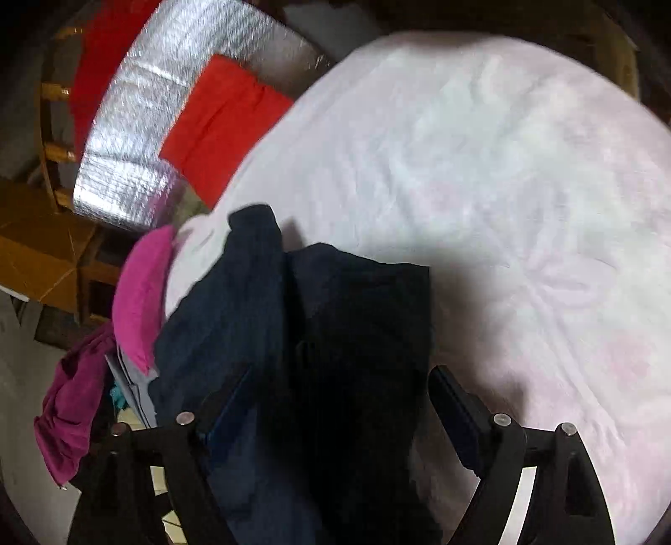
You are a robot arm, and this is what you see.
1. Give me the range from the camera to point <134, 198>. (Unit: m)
The camera is 0.719 m from point <134, 198>.
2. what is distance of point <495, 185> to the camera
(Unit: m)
Roughly 0.124 m from the viewpoint.
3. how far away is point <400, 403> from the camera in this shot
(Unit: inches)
Approximately 4.6 in.
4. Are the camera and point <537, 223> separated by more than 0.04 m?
Yes.
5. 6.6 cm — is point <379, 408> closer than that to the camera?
No.
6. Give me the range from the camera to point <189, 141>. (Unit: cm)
Approximately 57.6 cm.
